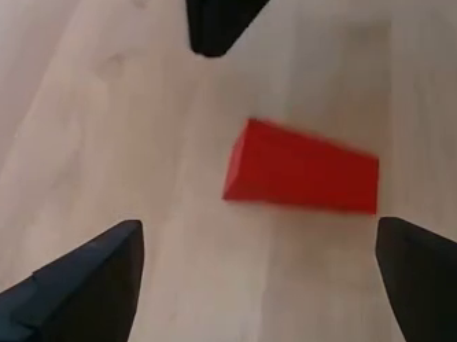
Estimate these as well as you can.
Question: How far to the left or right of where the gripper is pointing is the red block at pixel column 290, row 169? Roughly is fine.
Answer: right by 2 cm

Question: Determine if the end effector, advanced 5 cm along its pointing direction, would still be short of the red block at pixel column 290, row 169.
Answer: yes

